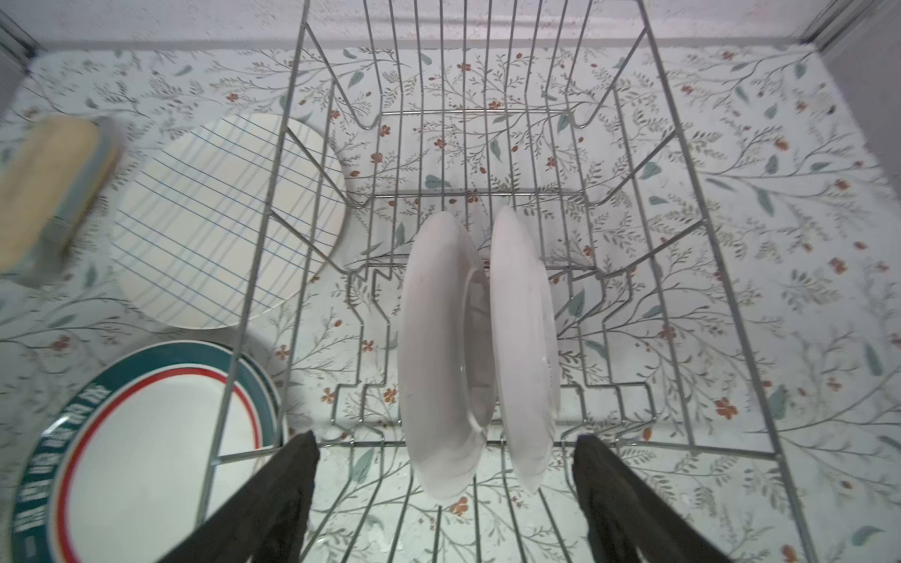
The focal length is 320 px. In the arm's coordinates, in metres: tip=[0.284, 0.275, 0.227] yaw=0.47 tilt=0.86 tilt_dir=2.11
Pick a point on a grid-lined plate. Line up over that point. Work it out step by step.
Grid-lined plate: pixel (189, 216)
Spot straight below the gripper: (454, 436)
Error right in the image ≈ -0.302 m
Error up in the image ≈ 0.203 m
Image right, in the arm's axes = (cos(yaw), sin(yaw)) = (cos(0.47), sin(0.47)) = (0.892, 0.453)
Image up, in the arm's axes = (-sin(yaw), cos(yaw)) = (-0.453, 0.892)
Move = error right · image right + error up · image up = -0.302 · (0.892, 0.453) + 0.203 · (-0.453, 0.892) = (-0.361, 0.044) m
Goal = tip + move = (0.284, 0.275) + (-0.361, 0.044) = (-0.077, 0.319) m
Length of the move = √((-0.361)² + 0.044²) = 0.364 m
Lined up already (within 0.02 m)? 0.364 ≥ 0.02, so no
